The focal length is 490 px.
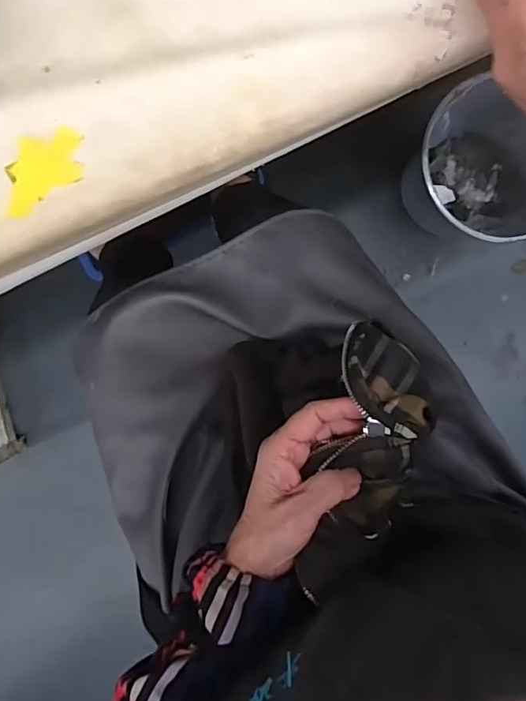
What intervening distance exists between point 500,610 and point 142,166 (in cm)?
29.7

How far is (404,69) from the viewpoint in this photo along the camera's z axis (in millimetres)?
271

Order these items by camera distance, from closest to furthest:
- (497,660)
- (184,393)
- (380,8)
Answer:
(497,660) < (380,8) < (184,393)

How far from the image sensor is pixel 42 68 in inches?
10.88

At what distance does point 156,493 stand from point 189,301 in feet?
0.541

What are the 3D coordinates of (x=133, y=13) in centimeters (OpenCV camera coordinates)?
(-7.5, -19.5, 27.0)

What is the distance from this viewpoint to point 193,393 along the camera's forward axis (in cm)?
43.9

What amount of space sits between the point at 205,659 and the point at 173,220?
0.578 metres

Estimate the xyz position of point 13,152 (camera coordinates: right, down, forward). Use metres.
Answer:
(-0.145, -0.116, 0.284)

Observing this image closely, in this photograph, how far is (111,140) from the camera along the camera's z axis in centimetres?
28.0

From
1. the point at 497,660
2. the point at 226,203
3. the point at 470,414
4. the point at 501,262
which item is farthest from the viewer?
the point at 501,262

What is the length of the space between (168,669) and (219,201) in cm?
60.2

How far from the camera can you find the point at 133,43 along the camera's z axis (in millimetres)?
272

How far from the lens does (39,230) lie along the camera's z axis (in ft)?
0.964

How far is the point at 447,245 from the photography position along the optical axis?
928 mm

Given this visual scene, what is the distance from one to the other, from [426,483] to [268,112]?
0.309m

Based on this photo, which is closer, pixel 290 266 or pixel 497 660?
pixel 497 660

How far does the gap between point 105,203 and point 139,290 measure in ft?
0.584

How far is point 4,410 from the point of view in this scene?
3.329 ft

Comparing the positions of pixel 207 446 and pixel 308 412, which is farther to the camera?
pixel 207 446

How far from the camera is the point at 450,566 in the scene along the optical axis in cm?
29.2

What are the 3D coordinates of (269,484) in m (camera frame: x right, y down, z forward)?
(0.005, 0.082, 0.320)
